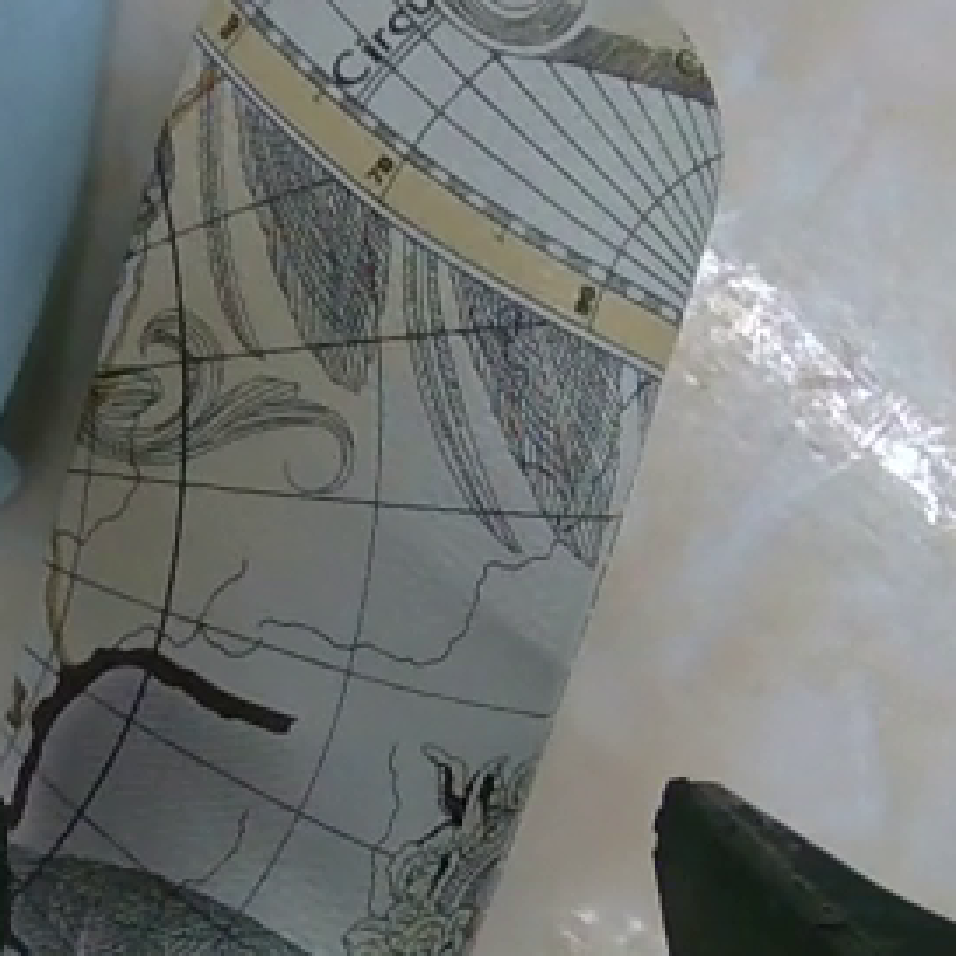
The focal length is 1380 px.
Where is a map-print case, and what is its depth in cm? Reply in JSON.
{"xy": [432, 190], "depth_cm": 13.6}
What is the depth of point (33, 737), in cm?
15.4
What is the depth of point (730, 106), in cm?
16.8
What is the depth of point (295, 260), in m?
0.139
